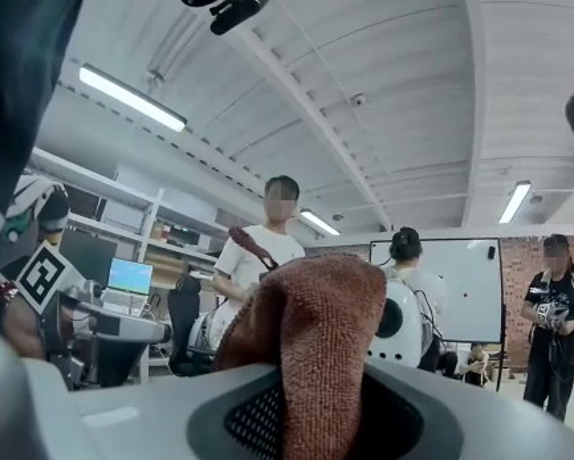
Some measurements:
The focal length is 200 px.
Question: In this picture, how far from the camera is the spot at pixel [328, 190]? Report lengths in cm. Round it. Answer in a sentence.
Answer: From the viewpoint of this photo, the spot at pixel [328, 190] is 344 centimeters away.

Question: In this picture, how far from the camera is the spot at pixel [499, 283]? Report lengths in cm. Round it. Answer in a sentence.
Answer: From the viewpoint of this photo, the spot at pixel [499, 283] is 101 centimeters away.

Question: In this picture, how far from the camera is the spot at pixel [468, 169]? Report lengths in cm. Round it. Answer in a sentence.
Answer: From the viewpoint of this photo, the spot at pixel [468, 169] is 189 centimeters away.

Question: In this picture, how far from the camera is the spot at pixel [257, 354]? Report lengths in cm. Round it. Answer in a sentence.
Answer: From the viewpoint of this photo, the spot at pixel [257, 354] is 10 centimeters away.

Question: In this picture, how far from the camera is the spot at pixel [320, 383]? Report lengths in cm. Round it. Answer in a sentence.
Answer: From the viewpoint of this photo, the spot at pixel [320, 383] is 7 centimeters away.

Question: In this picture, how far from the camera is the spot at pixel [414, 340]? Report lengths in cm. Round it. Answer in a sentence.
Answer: From the viewpoint of this photo, the spot at pixel [414, 340] is 68 centimeters away.

